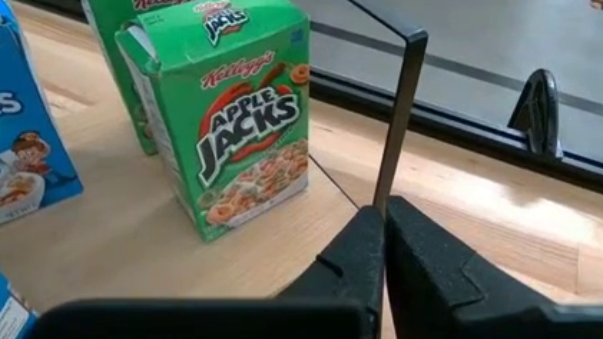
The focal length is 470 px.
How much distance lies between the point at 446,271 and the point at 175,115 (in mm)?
148

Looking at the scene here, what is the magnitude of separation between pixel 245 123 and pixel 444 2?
6.927ft

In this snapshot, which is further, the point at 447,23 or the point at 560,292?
the point at 447,23

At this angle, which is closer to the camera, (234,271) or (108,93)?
(234,271)

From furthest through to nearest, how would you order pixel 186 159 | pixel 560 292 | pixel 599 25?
pixel 599 25, pixel 560 292, pixel 186 159

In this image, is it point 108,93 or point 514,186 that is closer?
point 514,186

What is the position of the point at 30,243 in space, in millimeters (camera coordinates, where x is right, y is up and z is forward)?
(-148, -40, 270)

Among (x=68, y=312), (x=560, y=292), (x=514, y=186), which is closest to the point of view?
(x=68, y=312)

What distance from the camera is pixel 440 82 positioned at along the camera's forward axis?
167.6cm

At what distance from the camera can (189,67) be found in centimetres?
18.1

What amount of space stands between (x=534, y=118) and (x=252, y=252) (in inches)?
10.07

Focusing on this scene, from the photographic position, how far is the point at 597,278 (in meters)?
0.299

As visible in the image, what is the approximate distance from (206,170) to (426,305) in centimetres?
16.7

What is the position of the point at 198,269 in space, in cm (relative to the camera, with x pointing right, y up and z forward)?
(-5.4, -5.2, 25.7)

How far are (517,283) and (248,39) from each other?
0.152 m

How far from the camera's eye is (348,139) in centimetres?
38.1

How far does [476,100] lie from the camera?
1.605m

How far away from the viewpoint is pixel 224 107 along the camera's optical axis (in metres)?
0.206

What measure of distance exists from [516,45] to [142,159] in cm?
189.4

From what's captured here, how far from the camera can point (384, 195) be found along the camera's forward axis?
0.796ft

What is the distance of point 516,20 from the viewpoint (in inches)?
77.38

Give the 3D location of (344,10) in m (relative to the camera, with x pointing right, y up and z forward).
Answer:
(0.185, 0.682, 1.970)

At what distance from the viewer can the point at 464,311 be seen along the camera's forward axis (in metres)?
0.059
